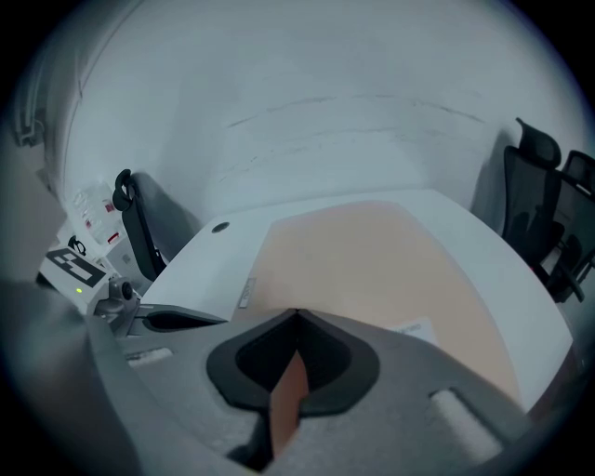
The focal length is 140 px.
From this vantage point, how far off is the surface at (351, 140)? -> 14.6 inches
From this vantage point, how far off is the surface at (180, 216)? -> 22.7 inches
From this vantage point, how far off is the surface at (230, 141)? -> 15.4 inches
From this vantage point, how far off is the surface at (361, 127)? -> 13.6 inches
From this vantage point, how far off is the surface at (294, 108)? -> 12.9 inches
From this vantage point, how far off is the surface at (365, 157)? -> 15.6 inches
